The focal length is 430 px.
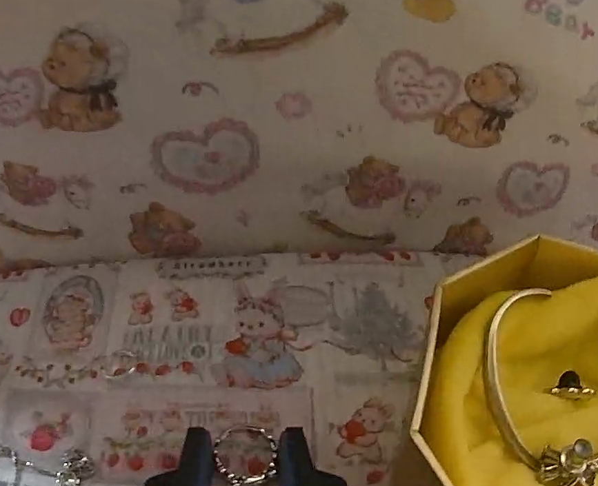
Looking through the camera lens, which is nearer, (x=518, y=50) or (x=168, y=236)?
(x=518, y=50)

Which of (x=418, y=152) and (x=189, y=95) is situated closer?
(x=189, y=95)

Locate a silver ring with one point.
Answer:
[245, 457]

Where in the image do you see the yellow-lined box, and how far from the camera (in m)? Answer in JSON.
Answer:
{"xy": [427, 361], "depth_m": 0.102}

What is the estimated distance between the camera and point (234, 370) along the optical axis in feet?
0.46

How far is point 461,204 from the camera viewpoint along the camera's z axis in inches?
6.55

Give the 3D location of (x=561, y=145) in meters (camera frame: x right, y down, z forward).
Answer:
(0.103, -0.043, 0.141)

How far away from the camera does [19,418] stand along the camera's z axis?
0.12 m

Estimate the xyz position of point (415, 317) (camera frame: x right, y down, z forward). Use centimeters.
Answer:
(4.6, 2.8, 16.0)

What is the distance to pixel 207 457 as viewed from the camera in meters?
0.10

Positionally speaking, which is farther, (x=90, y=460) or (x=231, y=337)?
(x=231, y=337)

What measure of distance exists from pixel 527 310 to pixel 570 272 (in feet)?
0.10

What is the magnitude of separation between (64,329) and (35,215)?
0.05 metres

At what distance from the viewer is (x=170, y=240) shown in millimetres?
168

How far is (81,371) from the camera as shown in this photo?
5.31 inches

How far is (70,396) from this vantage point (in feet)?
0.42

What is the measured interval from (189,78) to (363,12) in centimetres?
5.5

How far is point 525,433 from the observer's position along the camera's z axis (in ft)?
0.34

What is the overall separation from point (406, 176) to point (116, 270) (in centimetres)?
12.3
